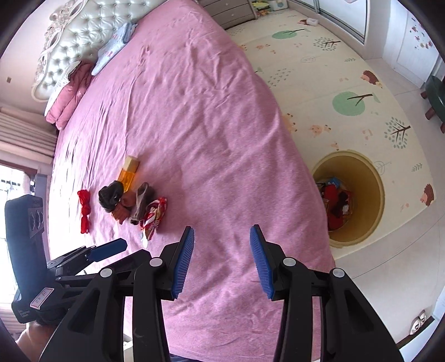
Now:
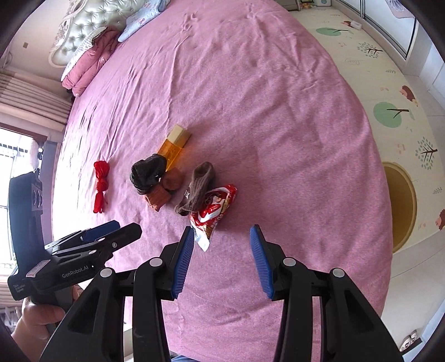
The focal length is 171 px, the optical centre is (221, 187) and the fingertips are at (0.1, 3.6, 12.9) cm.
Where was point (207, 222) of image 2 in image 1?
[145, 226]
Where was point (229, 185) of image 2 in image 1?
[161, 197]
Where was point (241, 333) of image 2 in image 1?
[190, 322]
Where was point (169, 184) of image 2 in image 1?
[126, 202]
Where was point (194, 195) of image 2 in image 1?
[137, 208]
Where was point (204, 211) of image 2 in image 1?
[146, 219]
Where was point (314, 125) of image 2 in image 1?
[224, 136]
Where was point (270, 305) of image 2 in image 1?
[206, 294]
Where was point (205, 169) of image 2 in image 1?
[143, 188]
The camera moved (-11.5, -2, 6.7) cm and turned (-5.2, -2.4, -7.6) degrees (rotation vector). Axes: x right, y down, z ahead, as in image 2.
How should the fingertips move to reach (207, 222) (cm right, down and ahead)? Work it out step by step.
Match in image 1: (145, 226)
Lens distortion: too large to triangulate
Estimated depth ≈ 23.2 cm
Right of the camera = (x − centre x) × depth / focal length = (207 − 221) × 23.2 / 171 = -1.9 cm
Down from the camera = (y − centre y) × depth / focal length = (222 − 187) × 23.2 / 171 = 4.7 cm
Offset = (right, down, depth) − fingertips = (-1.9, 4.7, 23.2) − (0.1, 3.6, 12.9) = (-2.0, 1.1, 10.3) cm
Between the fingers? no
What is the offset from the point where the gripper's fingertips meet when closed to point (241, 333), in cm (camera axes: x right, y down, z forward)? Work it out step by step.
Match in image 1: (190, 322)
Lens distortion: too large to triangulate
Estimated depth ≈ 20.8 cm
Right of the camera ≈ 3.3 cm
Down from the camera ≈ 24.7 cm
Offset = (right, down, depth) − fingertips = (3.3, 24.7, 20.8) − (0.1, 3.6, 12.9) = (3.2, 21.1, 7.9) cm
Between the fingers? no
